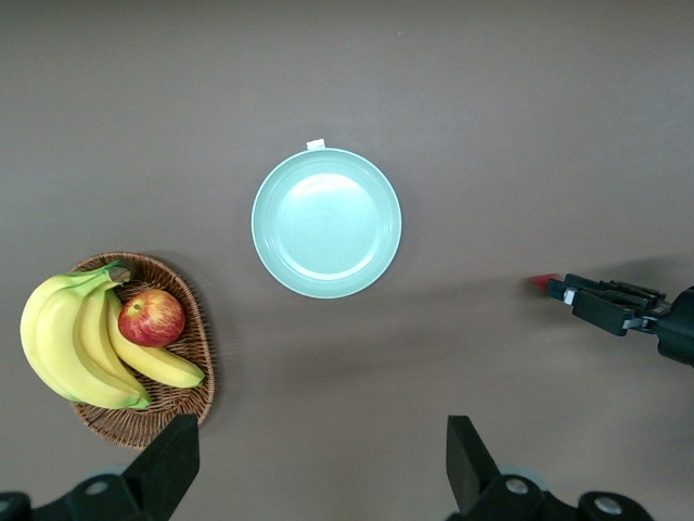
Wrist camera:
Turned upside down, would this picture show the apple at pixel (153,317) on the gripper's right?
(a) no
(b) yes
b
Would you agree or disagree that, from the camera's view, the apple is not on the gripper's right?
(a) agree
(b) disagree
a
